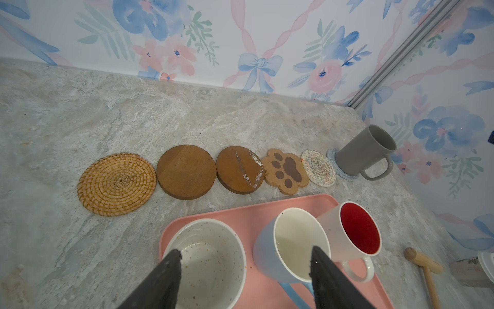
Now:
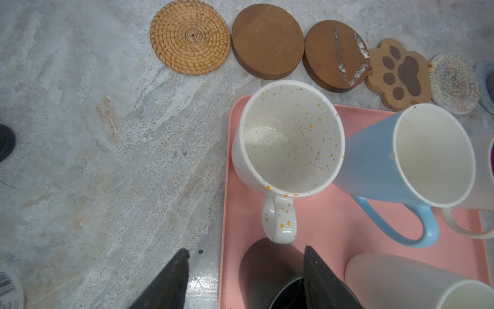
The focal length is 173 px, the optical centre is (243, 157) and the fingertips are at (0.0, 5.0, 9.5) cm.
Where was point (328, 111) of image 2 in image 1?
[229, 233]
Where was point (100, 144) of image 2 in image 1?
out of view
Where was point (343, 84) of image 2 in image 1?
[250, 188]
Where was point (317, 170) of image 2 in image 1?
[234, 280]
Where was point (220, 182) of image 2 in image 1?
out of view
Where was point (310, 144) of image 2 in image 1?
[228, 254]
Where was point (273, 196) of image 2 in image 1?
out of view
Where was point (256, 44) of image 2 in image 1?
[178, 176]
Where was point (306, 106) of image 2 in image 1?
[215, 230]
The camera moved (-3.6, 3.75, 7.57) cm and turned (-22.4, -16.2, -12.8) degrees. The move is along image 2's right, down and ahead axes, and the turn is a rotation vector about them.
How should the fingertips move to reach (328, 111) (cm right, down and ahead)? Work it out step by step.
Match in image 1: (229, 233)
Lens distortion: small
With the camera's turn undone = (229, 233) rotated by (22.4, 16.2, 12.8) degrees = (270, 162)
Shift in x = 270 - 328 = -58 px
Pixels from centre = 270 - 243 = 27 px
Depth = (focal length * move right - pixels from centre * move ahead) / shift = (173 * (-3.6) - 27 * 7.57) / (-58) = (-622.8 - 204.39) / (-58) = -827.19 / (-58) = 14.3 cm
Right of the camera: about 7.0 cm
Down from the camera: about -3.5 cm
Offset = (right, down, depth) - fingertips = (7.0, -3.5, 14.3) - (0.0, 5.0, 9.5) = (7.0, -8.5, 4.8) cm
Between the fingers? no
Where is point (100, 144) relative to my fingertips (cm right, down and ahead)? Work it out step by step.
Match in image 1: out of view, so can't triangulate
Depth by eye: about 20.4 cm
Right of the camera = (x - centre x) * depth / focal length = (100 - 243) * 20.4 / 173 = -16.9 cm
Down from the camera = (y - centre y) * depth / focal length = (144 - 157) * 20.4 / 173 = -1.5 cm
Offset = (right, down, depth) - fingertips = (-16.9, -1.5, 20.4) - (0.0, 5.0, 9.5) = (-16.9, -6.5, 10.9) cm
Between the fingers? no
